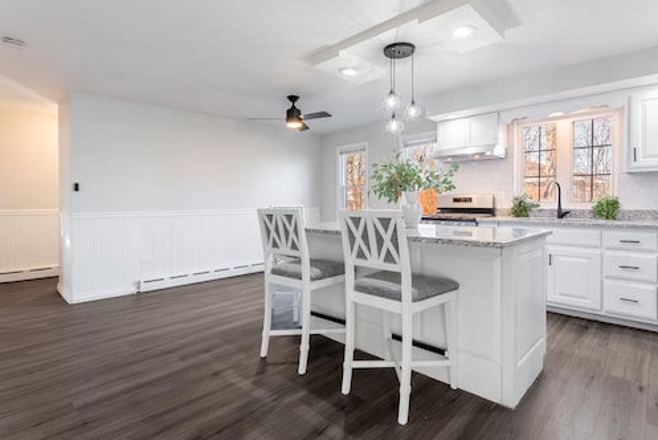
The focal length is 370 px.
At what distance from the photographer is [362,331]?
2.80 m

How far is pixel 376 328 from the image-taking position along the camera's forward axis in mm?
2710

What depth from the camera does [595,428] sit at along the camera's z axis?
1836mm

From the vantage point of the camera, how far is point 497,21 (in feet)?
7.74

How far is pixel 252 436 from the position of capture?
1.87 m

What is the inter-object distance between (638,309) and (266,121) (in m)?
5.21

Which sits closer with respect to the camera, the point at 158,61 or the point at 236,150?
the point at 158,61

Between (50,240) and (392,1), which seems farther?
(50,240)

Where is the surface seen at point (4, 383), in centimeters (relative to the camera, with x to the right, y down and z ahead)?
(-204, 102, 246)

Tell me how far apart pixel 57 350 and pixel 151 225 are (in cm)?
219

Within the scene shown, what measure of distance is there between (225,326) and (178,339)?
1.38 feet

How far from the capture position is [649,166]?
3188 mm

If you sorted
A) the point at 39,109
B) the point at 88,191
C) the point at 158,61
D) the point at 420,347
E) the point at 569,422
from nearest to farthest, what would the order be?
the point at 569,422 → the point at 420,347 → the point at 158,61 → the point at 88,191 → the point at 39,109

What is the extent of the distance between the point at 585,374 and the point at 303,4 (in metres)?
3.02

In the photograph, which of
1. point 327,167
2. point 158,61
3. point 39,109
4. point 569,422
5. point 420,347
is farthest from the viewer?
point 327,167

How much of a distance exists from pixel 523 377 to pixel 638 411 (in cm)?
57

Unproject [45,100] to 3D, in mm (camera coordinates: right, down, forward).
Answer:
(-3519, -1507, 4664)

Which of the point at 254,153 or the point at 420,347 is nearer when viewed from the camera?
the point at 420,347

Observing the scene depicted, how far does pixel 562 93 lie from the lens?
3450 millimetres

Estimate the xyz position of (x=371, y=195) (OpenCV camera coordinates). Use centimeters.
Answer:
(74, -43, 622)

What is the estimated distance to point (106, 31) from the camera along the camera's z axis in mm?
2736

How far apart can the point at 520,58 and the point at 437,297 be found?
8.19 ft

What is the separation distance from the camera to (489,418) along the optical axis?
76.6 inches
